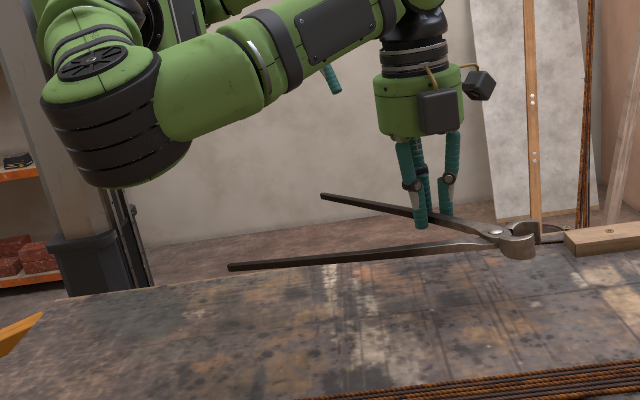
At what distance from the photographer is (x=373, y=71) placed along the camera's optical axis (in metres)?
2.870

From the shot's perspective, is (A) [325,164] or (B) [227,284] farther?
(A) [325,164]

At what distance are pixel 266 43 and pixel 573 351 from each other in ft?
1.119

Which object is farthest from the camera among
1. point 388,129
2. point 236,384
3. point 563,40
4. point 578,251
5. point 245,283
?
point 563,40

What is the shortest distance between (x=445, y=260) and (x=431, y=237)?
216.8 centimetres

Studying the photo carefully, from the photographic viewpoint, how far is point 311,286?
637 millimetres

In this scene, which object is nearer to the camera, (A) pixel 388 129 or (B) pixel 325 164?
(A) pixel 388 129

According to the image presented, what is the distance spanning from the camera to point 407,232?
9.414 ft

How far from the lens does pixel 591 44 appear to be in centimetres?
233.0

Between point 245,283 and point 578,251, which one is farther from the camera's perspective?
point 245,283

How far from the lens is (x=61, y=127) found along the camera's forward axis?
15.66 inches

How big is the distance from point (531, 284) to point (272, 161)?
2528mm

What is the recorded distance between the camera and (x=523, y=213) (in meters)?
2.781

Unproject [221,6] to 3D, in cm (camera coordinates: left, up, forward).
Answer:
(17.6, 34.6, 104.0)

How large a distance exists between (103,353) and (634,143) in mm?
2640

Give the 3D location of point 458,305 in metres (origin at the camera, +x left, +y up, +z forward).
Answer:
(-0.132, -0.101, 0.555)

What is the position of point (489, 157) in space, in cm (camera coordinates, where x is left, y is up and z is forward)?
(-80.5, 20.2, 276.5)

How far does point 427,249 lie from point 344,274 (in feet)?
0.472

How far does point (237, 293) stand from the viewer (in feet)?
2.130

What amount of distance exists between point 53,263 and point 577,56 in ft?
8.816

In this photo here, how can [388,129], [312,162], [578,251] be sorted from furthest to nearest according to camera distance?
1. [312,162]
2. [578,251]
3. [388,129]

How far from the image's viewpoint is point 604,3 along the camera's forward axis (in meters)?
2.712

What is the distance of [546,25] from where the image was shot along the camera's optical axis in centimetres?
269.2
